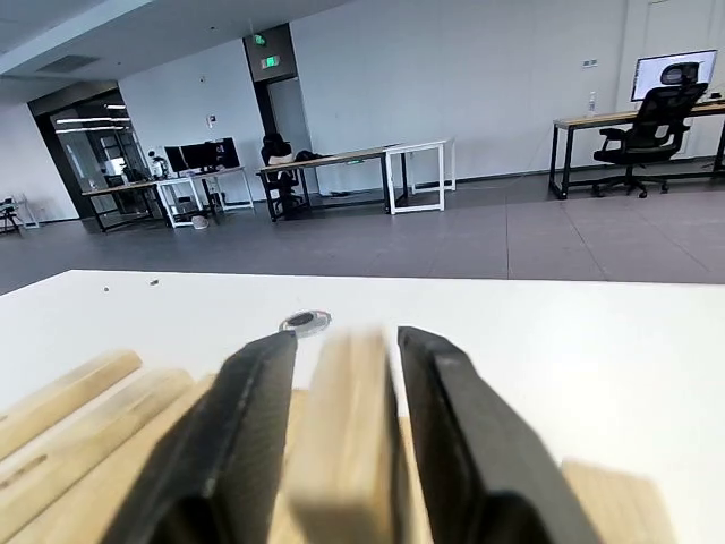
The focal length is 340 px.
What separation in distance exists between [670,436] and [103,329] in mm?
527

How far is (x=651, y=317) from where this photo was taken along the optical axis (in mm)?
263

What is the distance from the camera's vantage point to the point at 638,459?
170mm

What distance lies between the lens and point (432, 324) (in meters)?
0.304

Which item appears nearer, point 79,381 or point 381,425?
point 381,425

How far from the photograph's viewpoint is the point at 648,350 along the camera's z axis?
234 millimetres

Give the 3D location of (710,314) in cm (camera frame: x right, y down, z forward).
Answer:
(26.5, 1.1, 25.5)

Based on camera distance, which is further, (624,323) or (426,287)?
(426,287)

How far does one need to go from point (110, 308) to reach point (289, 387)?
0.494 metres

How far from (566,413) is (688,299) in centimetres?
17.2

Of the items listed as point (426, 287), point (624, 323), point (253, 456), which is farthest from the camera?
point (426, 287)

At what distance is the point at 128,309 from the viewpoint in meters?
0.454

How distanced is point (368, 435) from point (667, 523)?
132mm

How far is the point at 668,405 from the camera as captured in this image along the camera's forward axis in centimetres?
19.5

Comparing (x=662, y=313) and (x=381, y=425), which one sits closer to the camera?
(x=381, y=425)

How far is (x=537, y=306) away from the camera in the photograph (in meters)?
0.301

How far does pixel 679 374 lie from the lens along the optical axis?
21.2 centimetres

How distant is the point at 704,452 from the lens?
166 millimetres

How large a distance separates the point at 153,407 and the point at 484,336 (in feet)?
0.823

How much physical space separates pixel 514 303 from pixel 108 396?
0.350 m

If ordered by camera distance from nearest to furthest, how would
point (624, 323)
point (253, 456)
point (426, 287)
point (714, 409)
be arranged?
1. point (253, 456)
2. point (714, 409)
3. point (624, 323)
4. point (426, 287)

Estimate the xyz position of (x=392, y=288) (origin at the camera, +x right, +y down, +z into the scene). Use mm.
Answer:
(38, -12, 379)

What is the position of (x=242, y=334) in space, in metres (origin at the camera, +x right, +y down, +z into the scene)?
(-0.115, 0.036, 0.342)
